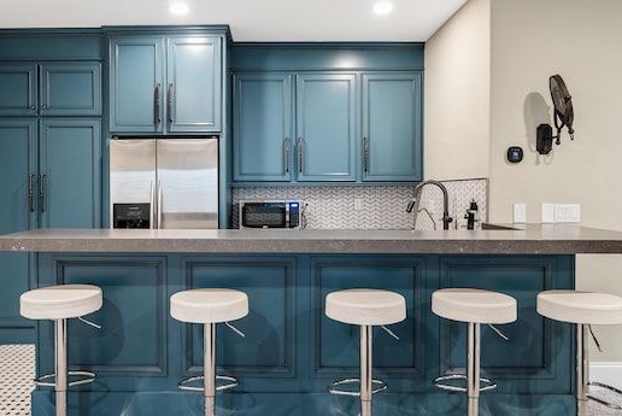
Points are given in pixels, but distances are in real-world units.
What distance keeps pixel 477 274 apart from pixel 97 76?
10.7ft

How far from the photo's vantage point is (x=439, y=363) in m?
2.08

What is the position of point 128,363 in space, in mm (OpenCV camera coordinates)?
(-914, 776, 2080)

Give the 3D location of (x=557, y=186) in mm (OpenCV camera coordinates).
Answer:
(1555, -139, 2657)

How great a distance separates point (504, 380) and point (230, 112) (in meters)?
2.87

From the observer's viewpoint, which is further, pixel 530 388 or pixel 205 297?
pixel 530 388

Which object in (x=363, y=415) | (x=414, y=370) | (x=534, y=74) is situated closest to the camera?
(x=363, y=415)

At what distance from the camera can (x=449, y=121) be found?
3.23 metres

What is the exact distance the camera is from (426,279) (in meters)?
2.08

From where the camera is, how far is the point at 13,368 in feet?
9.74

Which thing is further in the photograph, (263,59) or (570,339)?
(263,59)

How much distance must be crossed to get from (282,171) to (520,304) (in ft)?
7.46

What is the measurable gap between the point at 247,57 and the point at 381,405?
3006mm

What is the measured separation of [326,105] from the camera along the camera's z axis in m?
3.75

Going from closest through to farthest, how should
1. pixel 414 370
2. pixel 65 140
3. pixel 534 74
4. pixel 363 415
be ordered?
pixel 363 415, pixel 414 370, pixel 534 74, pixel 65 140

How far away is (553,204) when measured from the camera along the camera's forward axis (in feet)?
8.71

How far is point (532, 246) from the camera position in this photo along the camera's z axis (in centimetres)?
178

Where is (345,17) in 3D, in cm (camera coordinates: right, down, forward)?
(26, -146, 316)

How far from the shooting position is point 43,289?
6.05 ft

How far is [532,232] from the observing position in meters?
2.10

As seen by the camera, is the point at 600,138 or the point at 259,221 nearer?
the point at 600,138

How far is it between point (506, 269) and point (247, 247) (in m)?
1.28

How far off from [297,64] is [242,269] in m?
2.32
